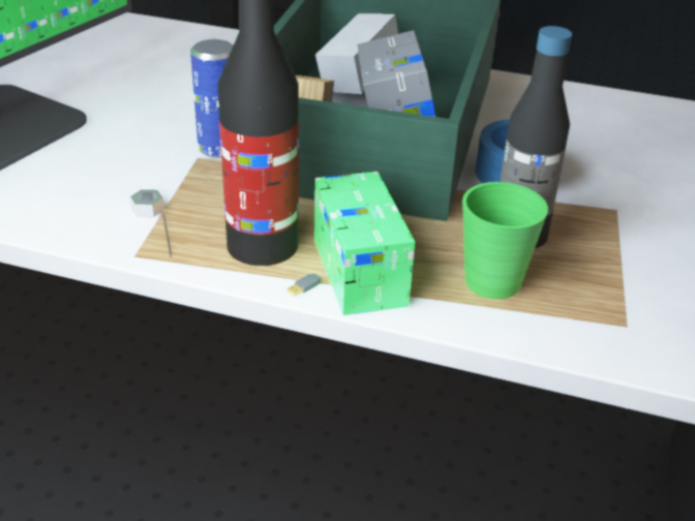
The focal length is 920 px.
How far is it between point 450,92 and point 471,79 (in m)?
0.24

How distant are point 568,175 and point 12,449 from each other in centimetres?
105.4

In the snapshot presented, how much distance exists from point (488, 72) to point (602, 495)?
74.2 cm

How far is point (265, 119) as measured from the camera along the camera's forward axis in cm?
83.9

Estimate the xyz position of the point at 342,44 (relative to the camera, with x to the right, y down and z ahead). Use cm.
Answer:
(-0.6, -27.3, 115.7)

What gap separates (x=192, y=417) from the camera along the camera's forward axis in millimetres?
1646

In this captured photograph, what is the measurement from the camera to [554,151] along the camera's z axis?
909mm

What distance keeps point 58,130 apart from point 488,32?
1.801ft

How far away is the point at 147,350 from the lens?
5.849 feet

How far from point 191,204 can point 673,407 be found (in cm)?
54.7

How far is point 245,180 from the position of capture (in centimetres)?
87.9

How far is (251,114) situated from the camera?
83.5cm

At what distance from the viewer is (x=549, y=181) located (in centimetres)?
93.0

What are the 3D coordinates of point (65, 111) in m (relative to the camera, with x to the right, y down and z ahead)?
(-0.363, -0.192, 1.175)

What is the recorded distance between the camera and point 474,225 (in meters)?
0.86

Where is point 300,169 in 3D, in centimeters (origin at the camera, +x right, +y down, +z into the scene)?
(-5.3, -10.2, 102.3)

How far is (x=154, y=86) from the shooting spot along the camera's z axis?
49.68 inches

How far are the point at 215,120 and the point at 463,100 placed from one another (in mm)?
294
